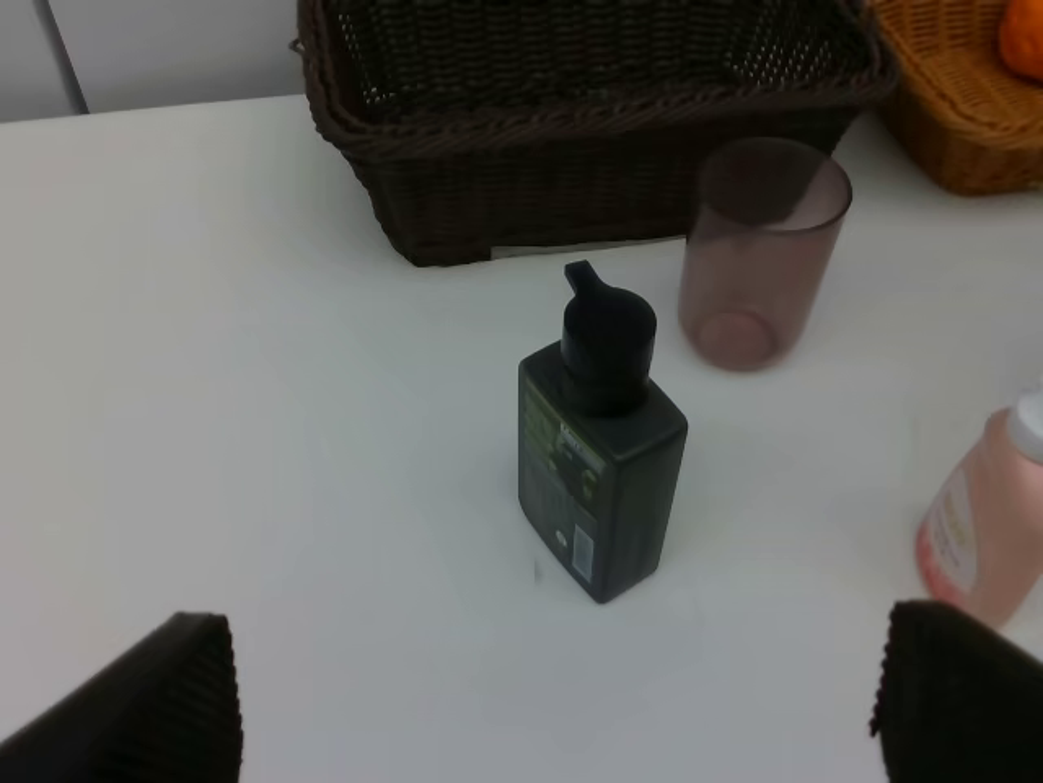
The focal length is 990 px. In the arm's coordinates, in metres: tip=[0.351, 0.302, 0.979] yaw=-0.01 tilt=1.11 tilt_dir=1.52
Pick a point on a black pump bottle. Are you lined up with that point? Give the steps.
Black pump bottle: at (598, 462)
Where the gripper would land if it went straight down: below the image
Error right in the image ~ 0.035 m
Error up in the image ~ 0.145 m
Image right, in the arm's axes = (cos(yaw), sin(yaw)) = (cos(-0.01), sin(-0.01)) = (1.000, -0.010)
Image up, in the arm's axes = (-sin(yaw), cos(yaw)) = (0.010, 1.000)
Move = error right * image right + error up * image up = 0.035 * (1.000, -0.010) + 0.145 * (0.010, 1.000) = (0.036, 0.145) m
Goal = tip + move = (0.351, 0.302) + (0.036, 0.145) = (0.387, 0.447) m
Distance to move = sqrt(0.036**2 + 0.145**2) = 0.149 m
Lined up (within 0.02 m)? 0.149 >= 0.02, so no
